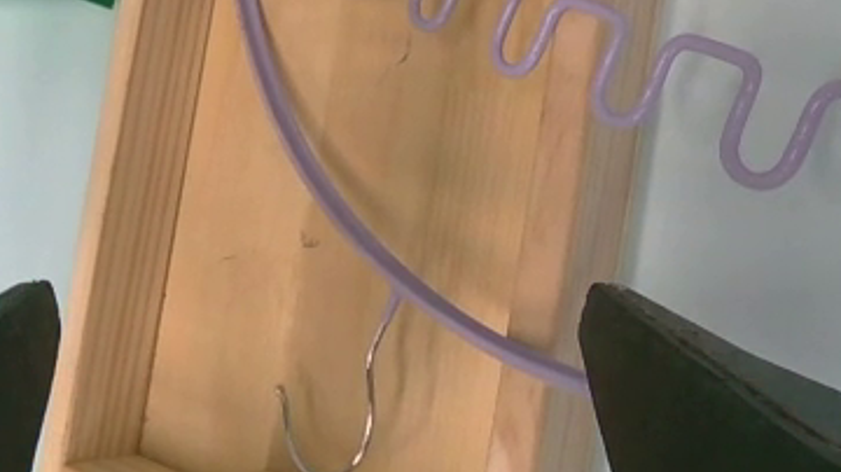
Left of the end effector or right of it, where's the metal hook? right
